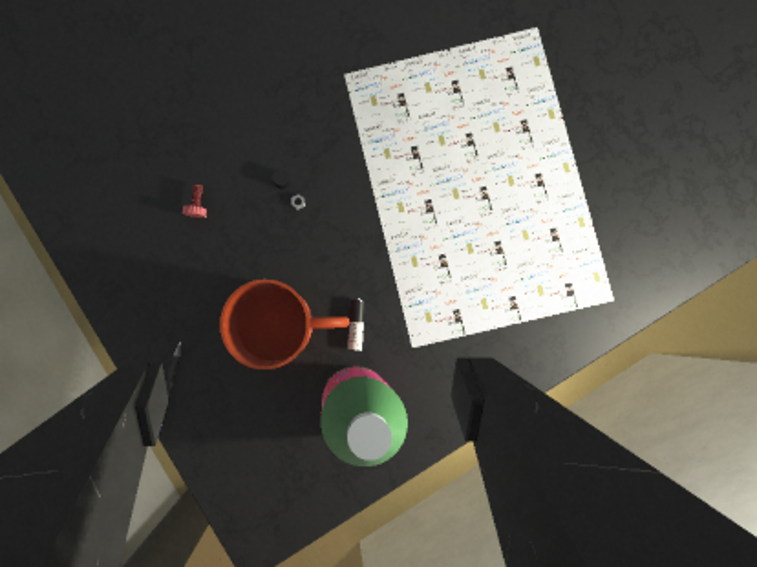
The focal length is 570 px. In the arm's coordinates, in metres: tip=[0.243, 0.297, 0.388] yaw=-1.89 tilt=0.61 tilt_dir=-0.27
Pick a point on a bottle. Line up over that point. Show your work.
Bottle: pixel (364, 427)
Spot straight below the gripper: (323, 335)
Gap right in the picture ≈ 0.029 m
Gap up in the picture ≈ -0.058 m
Picture right, in the arm's axes = (cos(yaw), sin(yaw)) = (cos(-1.89), sin(-1.89)) = (-0.314, -0.949)
Picture up, in the arm's axes = (-sin(yaw), cos(yaw)) = (0.949, -0.314)
Move = gap right × picture right + gap up × picture up = 0.029 × (-0.314, -0.949) + (-0.058) × (0.949, -0.314) = (-0.064, -0.009) m
New position = tip + move = (0.243, 0.297) + (-0.064, -0.009) = (0.179, 0.288) m
Length of the move = √((-0.064)² + (-0.009)²) = 0.065 m
Lined up already (within 0.02 m)? 0.065 ≥ 0.02, so no
